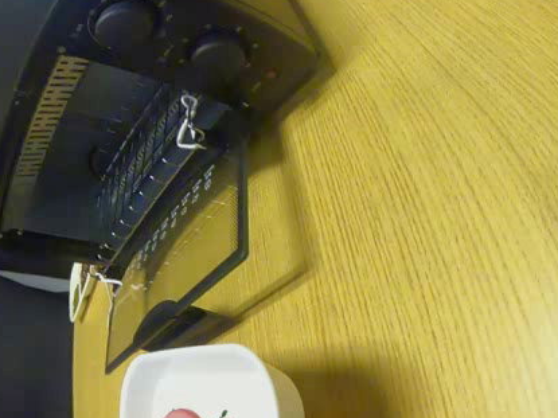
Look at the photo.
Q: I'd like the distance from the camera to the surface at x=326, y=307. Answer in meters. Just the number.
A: 0.229
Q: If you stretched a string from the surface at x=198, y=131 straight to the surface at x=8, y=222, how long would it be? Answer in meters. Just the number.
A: 0.239
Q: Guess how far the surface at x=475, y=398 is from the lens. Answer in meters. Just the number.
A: 0.146
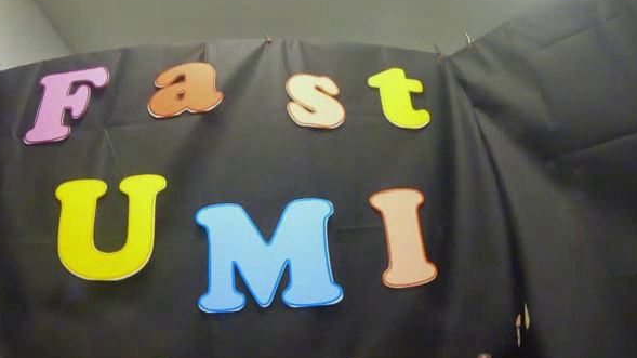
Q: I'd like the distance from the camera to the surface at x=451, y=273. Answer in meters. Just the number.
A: 0.861
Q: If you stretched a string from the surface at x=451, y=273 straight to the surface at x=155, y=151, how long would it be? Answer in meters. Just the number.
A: 0.861
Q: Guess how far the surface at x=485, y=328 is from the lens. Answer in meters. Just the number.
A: 0.789
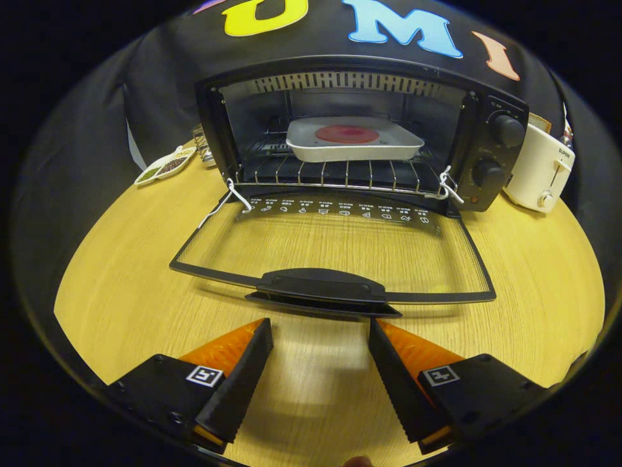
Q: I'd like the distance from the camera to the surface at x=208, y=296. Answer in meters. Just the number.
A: 0.165
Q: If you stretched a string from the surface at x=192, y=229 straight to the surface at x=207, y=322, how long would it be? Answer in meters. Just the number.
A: 0.137
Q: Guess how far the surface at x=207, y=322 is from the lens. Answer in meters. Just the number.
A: 0.148
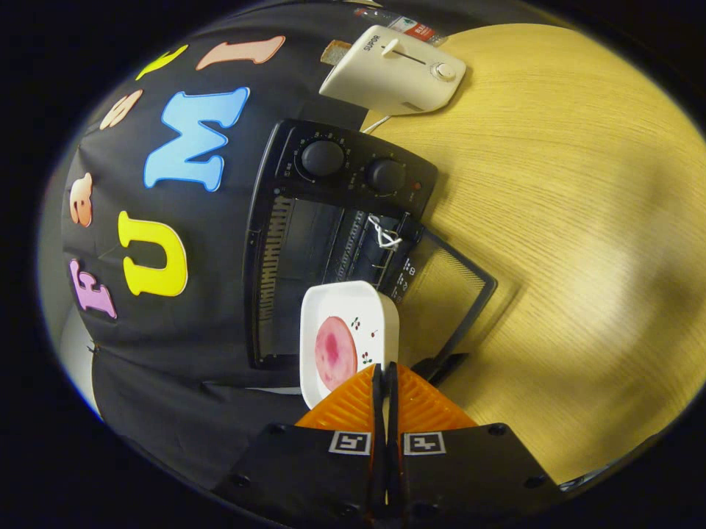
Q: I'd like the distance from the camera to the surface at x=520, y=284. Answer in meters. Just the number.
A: 0.147
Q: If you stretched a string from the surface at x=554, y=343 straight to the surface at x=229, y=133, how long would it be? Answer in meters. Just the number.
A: 0.774
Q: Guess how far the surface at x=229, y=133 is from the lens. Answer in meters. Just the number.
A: 0.477
